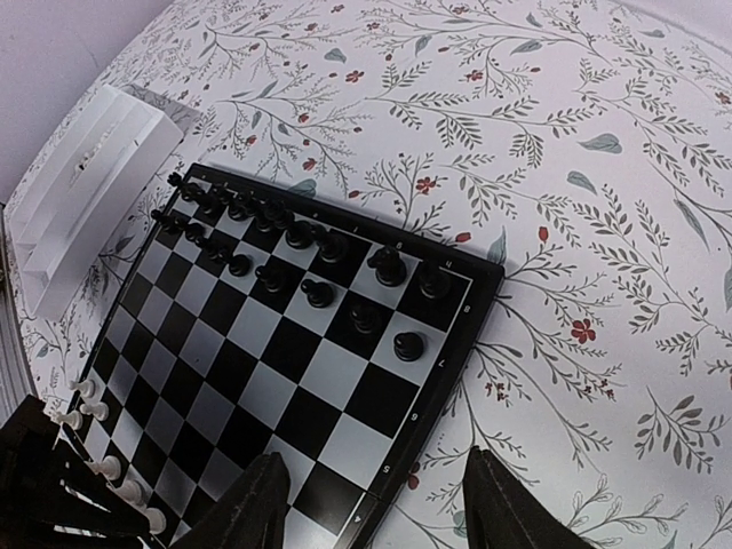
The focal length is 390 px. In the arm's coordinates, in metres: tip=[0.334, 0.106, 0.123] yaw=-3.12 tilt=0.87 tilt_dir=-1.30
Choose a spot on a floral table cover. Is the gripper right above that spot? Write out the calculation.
Floral table cover: pixel (547, 136)
Going straight down, the gripper lands at: (433, 445)
Gap right in the image ≈ 0.098 m
Gap up in the image ≈ 0.191 m
Image right, in the arm's axes = (cos(yaw), sin(yaw)) = (cos(-3.12), sin(-3.12)) = (-1.000, -0.022)
Image up, in the arm's axes = (-sin(yaw), cos(yaw)) = (0.022, -1.000)
Move = gap right * image right + gap up * image up = 0.098 * (-1.000, -0.022) + 0.191 * (0.022, -1.000) = (-0.094, -0.193) m
Goal = tip + move = (0.334, 0.106) + (-0.094, -0.193) = (0.240, -0.087) m
Length of the move = sqrt((-0.094)^2 + (-0.193)^2) = 0.215 m
Lined up (within 0.02 m)? 0.215 >= 0.02, so no
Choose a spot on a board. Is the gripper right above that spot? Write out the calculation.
Board: pixel (217, 371)
Going straight down, the gripper lands at: (433, 445)
Gap right in the image ≈ -0.133 m
Gap up in the image ≈ 0.046 m
Image right, in the arm's axes = (cos(yaw), sin(yaw)) = (cos(-3.12), sin(-3.12)) = (-1.000, -0.022)
Image up, in the arm's axes = (-sin(yaw), cos(yaw)) = (0.022, -1.000)
Move = gap right * image right + gap up * image up = -0.133 * (-1.000, -0.022) + 0.046 * (0.022, -1.000) = (0.134, -0.043) m
Goal = tip + move = (0.334, 0.106) + (0.134, -0.043) = (0.468, 0.063) m
Length of the move = sqrt(0.134^2 + (-0.043)^2) = 0.141 m
Lined up (within 0.02 m)? 0.141 >= 0.02, so no
